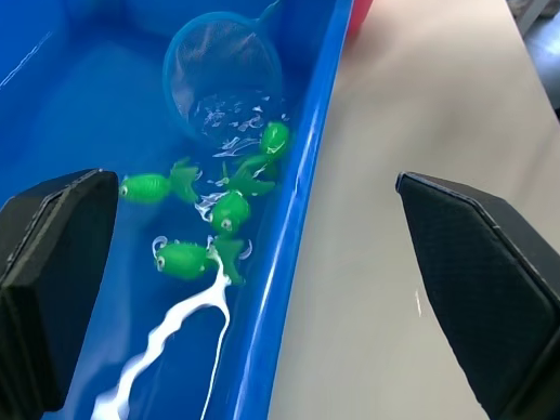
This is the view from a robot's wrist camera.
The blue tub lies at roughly 25.0 centimetres from the camera.
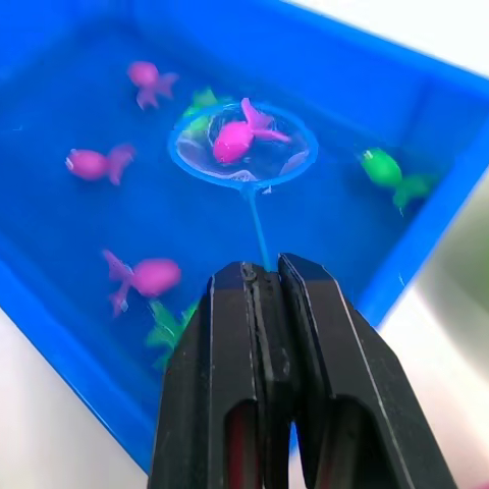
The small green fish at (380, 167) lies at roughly 20.7 centimetres from the camera.
